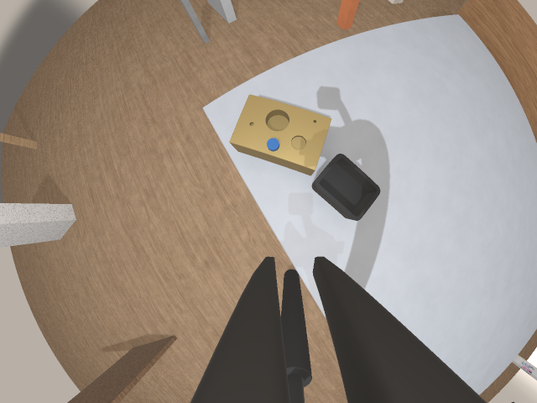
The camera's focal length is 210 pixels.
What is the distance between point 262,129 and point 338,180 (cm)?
17.6

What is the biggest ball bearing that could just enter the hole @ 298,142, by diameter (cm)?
2.6

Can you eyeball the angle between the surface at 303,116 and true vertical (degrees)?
90

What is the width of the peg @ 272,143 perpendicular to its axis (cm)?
2.0

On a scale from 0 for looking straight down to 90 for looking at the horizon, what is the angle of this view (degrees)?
5

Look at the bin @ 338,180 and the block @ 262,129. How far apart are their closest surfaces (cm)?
1.1

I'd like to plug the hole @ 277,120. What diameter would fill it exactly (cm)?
4.2

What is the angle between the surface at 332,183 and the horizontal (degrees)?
0

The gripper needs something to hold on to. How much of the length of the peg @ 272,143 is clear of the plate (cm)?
1.1

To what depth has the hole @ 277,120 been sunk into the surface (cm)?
2.5

